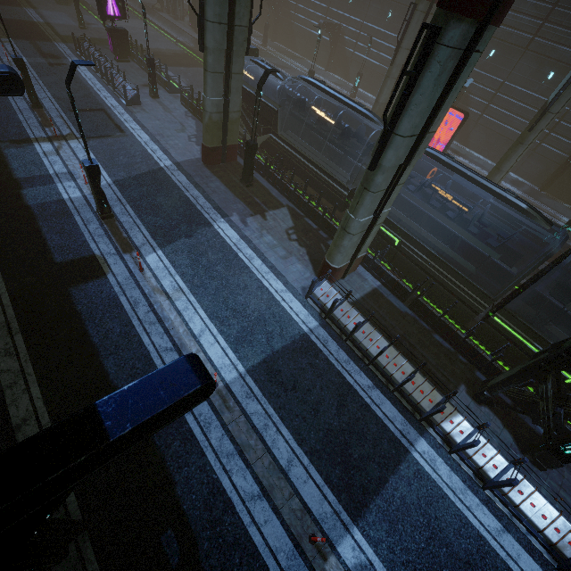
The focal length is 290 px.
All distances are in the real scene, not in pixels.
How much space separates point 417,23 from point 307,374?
81.0 ft

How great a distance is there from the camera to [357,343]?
1101 cm

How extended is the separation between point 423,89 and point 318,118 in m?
9.22

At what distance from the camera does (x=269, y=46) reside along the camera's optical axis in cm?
4100

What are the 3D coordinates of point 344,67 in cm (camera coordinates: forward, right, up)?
(3753, 780, 2868)

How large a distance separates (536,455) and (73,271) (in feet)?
56.7

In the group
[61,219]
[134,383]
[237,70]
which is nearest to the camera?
[134,383]

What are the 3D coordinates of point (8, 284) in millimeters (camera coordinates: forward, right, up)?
(9688, -9400, 45)

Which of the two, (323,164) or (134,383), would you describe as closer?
(134,383)

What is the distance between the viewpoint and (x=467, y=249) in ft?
46.0

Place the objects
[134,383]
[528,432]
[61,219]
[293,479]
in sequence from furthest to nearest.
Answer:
[61,219]
[528,432]
[293,479]
[134,383]

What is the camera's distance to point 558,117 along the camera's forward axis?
24.7m

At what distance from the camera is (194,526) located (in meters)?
6.82

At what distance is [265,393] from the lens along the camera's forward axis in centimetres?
922

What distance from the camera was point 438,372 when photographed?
11188 mm

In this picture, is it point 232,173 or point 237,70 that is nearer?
point 237,70

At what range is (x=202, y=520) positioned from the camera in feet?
22.7

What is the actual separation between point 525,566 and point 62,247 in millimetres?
18008

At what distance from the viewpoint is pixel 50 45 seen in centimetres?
2384

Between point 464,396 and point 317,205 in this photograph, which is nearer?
point 464,396

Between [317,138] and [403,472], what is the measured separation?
59.1 feet

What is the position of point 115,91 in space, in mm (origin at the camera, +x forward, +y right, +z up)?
(20766, -12362, 14114)

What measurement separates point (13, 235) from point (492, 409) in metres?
19.3
